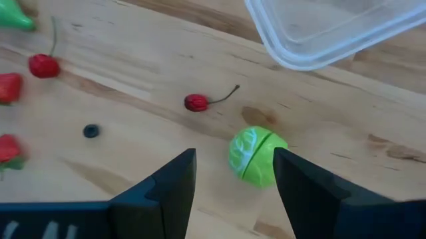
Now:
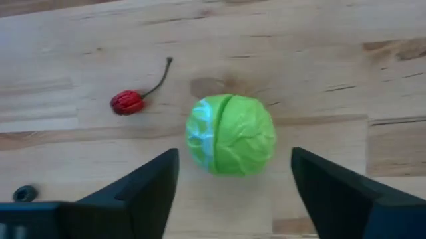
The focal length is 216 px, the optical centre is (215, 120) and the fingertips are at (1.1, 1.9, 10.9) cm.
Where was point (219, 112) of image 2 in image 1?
[261, 142]
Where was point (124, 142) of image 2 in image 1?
[177, 125]
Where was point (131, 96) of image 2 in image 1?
[202, 102]
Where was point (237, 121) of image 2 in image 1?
[270, 152]
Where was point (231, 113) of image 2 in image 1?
[268, 146]
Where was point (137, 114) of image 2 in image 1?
[198, 112]
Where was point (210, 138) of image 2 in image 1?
[249, 156]
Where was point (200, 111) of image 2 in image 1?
[249, 136]
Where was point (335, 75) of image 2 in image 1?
[342, 146]
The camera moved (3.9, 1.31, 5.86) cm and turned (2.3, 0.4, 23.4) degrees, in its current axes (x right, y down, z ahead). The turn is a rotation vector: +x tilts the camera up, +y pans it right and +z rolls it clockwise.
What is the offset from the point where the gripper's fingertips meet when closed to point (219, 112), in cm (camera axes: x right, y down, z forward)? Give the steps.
In image 1: (261, 142)
Lens distortion: small
Without the rotation = (261, 142) rotated by (-2.3, -0.4, -23.4) degrees = (266, 131)
Shift in x = 266 - 219 = 47 px
Pixels from centre = 266 - 215 = 51 px
Depth = (focal length * move right - pixels from centre * move ahead) / shift = (216 * 3.9 - 51 * 5.86) / 47 = (842.4 - 298.86) / 47 = 543.54 / 47 = 11.6 cm
Right of the camera = (x - centre x) * depth / focal length = (219 - 215) * 11.6 / 216 = 0.2 cm
Down from the camera = (y - centre y) * depth / focal length = (112 - 120) * 11.6 / 216 = -0.4 cm
From the fingertips = (right, down, depth) - fingertips = (0.2, -0.4, 11.6) - (1.1, 1.9, 10.9) = (-0.9, -2.3, 0.7) cm
Would the fingertips close on that exact spot? no
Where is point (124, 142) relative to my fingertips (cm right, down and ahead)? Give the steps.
In image 1: (177, 125)
Lens distortion: small
Without the rotation = (177, 125) rotated by (-2.3, -0.4, -23.4) degrees = (182, 149)
Shift in x = 182 - 124 = 58 px
Pixels from centre = 182 - 215 = -33 px
Depth = (focal length * move right - pixels from centre * move ahead) / shift = (216 * 3.9 - (-33) * 5.86) / 58 = (842.4 - (-193.38)) / 58 = 1035.78 / 58 = 17.9 cm
Right of the camera = (x - centre x) * depth / focal length = (124 - 215) * 17.9 / 216 = -7.5 cm
Down from the camera = (y - centre y) * depth / focal length = (142 - 120) * 17.9 / 216 = 1.8 cm
From the fingertips = (right, down, depth) - fingertips = (-7.5, 1.8, 17.9) - (1.1, 1.9, 10.9) = (-8.6, -0.1, 7.0) cm
Would the fingertips close on that exact spot? no
